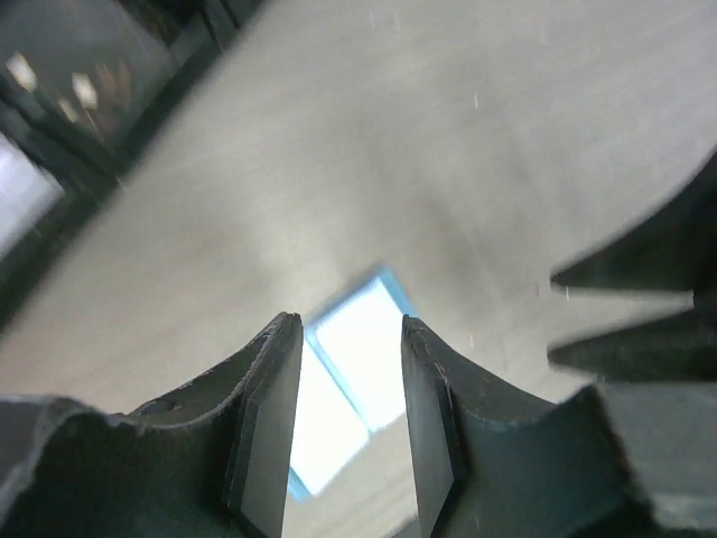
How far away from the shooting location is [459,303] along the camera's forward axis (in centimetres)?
37.3

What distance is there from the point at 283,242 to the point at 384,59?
16.4cm

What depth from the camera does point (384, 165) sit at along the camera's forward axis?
1.132 feet

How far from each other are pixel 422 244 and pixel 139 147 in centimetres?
21.4

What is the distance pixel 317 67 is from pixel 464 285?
0.208m

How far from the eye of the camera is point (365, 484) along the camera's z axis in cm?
35.1

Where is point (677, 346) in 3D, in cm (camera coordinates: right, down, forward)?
(13.9, 3.3, 19.0)

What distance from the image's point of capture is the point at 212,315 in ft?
1.008

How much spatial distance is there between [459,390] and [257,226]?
0.257 meters

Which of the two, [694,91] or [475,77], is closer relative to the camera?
[475,77]

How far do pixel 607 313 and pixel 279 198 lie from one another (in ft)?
1.095

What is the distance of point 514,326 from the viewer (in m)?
0.392

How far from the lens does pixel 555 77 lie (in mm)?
395

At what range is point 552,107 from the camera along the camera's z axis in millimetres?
396

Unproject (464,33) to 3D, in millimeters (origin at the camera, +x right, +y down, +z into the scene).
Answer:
(87, -199, 364)

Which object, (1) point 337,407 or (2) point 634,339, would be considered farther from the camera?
(1) point 337,407

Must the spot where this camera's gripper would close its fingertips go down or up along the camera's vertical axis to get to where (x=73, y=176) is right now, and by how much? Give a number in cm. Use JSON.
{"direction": "up", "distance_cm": 7.0}

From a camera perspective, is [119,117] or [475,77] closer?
[119,117]

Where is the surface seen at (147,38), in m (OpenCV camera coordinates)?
(-0.137, -0.150, 0.280)

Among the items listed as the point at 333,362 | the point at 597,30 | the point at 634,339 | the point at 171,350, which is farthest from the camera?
the point at 597,30

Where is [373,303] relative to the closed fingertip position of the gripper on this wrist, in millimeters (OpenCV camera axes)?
(14, 6, 186)

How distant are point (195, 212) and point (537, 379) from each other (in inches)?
12.83

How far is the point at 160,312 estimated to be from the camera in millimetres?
296

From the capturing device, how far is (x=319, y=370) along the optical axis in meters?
0.323

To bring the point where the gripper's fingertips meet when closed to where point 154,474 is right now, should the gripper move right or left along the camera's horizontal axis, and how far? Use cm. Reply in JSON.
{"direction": "left", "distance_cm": 1.9}

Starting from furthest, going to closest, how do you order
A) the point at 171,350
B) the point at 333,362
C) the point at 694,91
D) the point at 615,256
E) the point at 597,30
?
the point at 694,91 → the point at 597,30 → the point at 333,362 → the point at 171,350 → the point at 615,256

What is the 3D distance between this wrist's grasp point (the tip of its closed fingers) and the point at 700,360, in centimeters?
16.6
